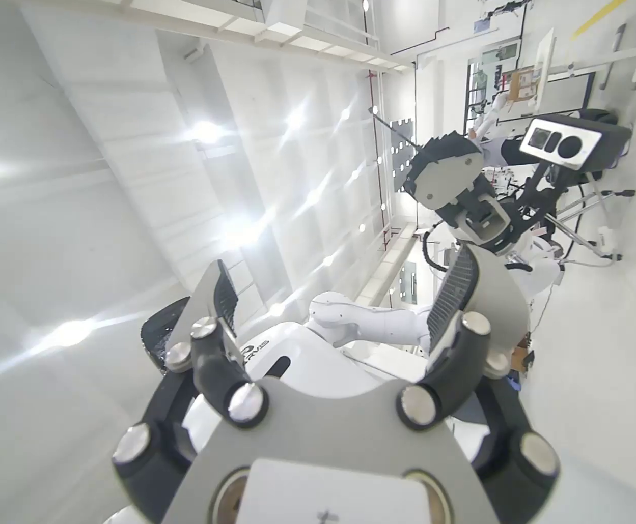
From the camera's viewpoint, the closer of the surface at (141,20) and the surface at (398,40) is the surface at (141,20).
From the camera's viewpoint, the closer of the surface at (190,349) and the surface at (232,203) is the surface at (190,349).
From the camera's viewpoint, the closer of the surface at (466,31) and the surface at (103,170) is the surface at (103,170).
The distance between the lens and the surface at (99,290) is 2.61 metres.
